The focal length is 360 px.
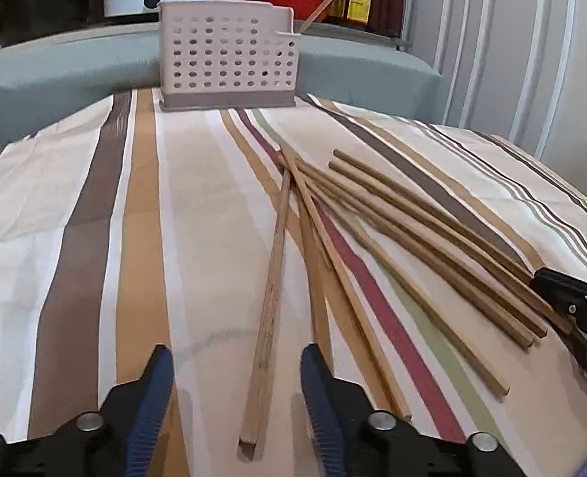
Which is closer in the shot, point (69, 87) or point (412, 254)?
point (412, 254)

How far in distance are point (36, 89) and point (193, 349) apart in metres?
0.53

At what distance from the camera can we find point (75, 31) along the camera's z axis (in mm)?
489

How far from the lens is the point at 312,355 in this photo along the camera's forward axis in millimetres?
111

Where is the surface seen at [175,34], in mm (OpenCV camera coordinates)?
(-130, -248, 357)

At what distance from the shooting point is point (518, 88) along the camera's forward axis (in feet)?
2.30

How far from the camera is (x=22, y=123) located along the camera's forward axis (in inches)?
16.70

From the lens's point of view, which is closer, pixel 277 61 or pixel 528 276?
pixel 528 276

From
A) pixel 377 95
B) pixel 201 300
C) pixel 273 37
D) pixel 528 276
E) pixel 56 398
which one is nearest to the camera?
pixel 56 398

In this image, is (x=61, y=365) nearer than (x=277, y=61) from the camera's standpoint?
Yes

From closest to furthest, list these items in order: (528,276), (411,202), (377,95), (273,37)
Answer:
(528,276) → (411,202) → (273,37) → (377,95)

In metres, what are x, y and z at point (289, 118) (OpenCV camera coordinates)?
(-0.001, -0.149, 0.426)

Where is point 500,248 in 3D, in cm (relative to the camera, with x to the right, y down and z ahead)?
(16.9, 0.4, 25.2)

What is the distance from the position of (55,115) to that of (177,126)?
0.27 m

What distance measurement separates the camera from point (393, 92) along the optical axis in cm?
66.5

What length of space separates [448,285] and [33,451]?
21.6cm

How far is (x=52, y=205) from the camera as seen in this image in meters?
0.21

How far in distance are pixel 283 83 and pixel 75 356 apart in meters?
0.43

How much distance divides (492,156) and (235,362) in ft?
1.66

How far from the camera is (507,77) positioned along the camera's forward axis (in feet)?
2.37

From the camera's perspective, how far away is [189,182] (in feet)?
0.86

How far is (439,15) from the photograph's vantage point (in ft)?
2.88

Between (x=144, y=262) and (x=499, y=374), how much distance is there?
197 mm
